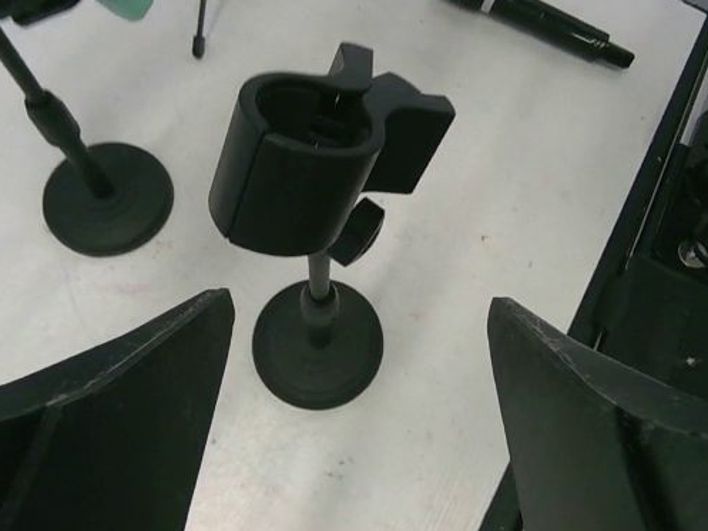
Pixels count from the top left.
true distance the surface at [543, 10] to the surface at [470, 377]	15.8 inches
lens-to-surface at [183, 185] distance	20.6 inches
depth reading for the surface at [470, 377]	19.0 inches
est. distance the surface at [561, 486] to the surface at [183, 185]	19.2 inches
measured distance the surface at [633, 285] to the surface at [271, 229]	18.1 inches
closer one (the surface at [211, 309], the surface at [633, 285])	the surface at [211, 309]
